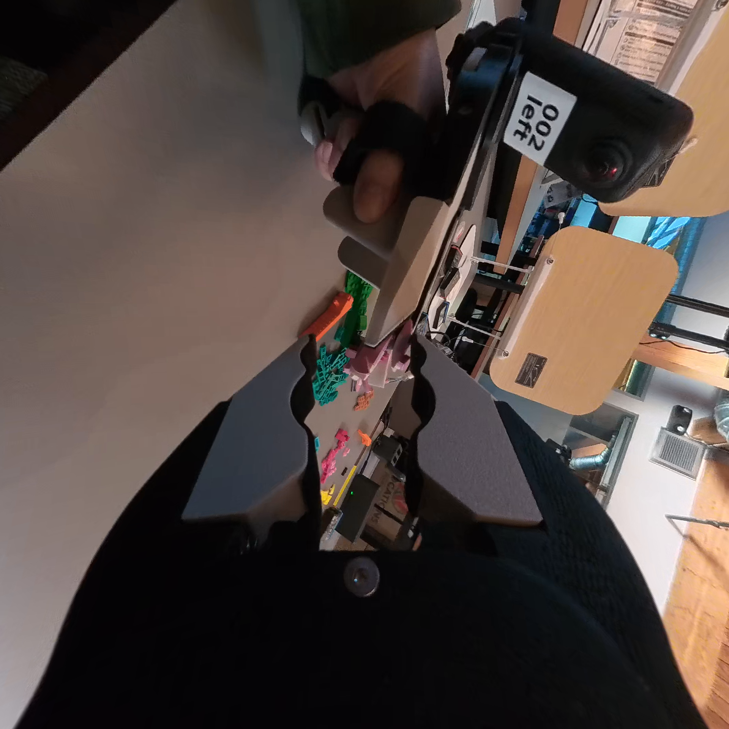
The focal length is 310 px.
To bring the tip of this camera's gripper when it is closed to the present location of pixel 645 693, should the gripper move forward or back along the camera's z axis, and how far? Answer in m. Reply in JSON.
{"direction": "back", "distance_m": 0.113}

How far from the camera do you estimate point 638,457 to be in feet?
10.883

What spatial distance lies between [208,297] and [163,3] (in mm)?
120

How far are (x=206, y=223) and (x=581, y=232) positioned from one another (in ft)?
2.132

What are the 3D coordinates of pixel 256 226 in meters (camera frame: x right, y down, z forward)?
(-0.068, -0.086, 0.191)

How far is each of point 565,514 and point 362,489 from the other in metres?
0.618

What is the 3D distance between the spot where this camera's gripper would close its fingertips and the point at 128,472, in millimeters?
166

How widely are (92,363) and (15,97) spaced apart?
0.099m

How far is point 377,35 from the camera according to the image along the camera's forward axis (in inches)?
5.19

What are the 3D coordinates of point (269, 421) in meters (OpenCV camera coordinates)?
(-0.027, 0.016, 0.086)

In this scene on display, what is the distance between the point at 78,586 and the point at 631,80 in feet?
1.318

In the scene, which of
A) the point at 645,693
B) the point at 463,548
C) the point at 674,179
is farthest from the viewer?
the point at 674,179

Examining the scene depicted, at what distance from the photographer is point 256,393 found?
0.097 metres

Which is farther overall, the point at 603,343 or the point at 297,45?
the point at 603,343

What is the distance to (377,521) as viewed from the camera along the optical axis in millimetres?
3854

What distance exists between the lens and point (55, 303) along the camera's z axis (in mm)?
125

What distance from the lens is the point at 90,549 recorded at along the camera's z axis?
0.600ft

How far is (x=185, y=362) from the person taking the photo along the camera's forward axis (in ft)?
0.616

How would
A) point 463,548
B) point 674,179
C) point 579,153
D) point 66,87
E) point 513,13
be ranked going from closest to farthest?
point 463,548 < point 66,87 < point 579,153 < point 513,13 < point 674,179

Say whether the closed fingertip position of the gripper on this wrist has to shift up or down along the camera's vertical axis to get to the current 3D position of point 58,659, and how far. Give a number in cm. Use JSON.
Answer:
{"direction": "down", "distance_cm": 5.7}

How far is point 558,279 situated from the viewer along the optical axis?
589mm

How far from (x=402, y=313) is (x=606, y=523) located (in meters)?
0.095

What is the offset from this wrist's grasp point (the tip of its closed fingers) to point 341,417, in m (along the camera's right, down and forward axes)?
(-0.033, 0.090, 0.294)

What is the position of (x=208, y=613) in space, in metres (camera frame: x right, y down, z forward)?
(-0.024, 0.038, 0.046)

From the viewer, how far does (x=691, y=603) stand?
2.782 metres

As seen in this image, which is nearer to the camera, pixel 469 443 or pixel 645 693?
pixel 645 693
